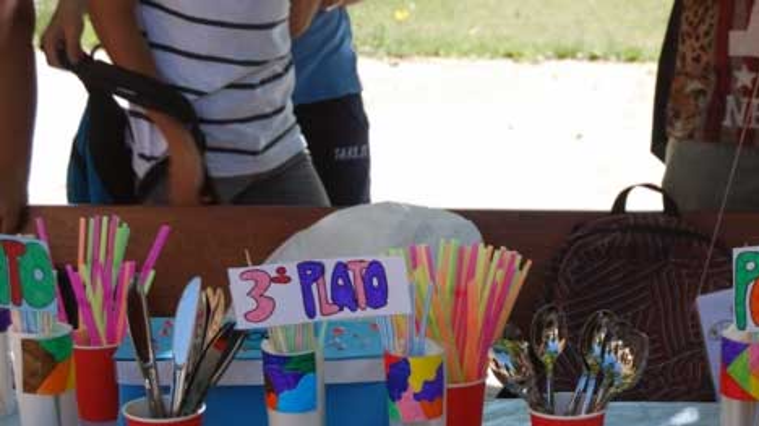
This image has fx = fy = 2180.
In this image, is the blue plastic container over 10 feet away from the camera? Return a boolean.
false

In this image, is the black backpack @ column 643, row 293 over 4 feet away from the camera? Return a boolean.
true

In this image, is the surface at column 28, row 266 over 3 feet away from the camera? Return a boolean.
true

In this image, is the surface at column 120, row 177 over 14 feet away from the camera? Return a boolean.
false

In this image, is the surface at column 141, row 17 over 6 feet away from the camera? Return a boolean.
true

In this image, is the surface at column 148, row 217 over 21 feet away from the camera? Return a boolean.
false

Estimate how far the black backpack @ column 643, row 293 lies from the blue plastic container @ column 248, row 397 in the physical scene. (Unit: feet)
2.9

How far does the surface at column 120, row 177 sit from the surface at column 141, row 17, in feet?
1.2

